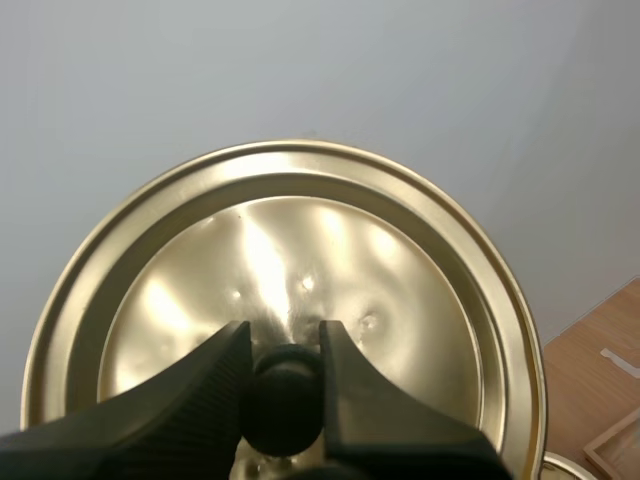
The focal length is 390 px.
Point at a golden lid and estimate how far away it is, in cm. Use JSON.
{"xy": [400, 290], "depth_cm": 14.0}
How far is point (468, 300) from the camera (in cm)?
13.6
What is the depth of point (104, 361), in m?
0.14
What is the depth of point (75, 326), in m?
0.13
